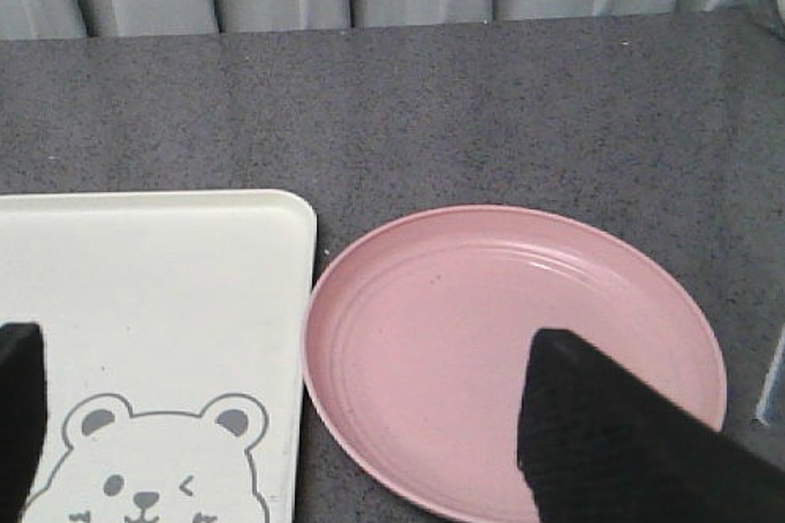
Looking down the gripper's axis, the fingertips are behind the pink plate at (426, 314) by 27.3 centimeters.
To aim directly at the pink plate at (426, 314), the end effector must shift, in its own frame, down.
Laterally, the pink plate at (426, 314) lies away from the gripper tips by 7.8 centimeters right.
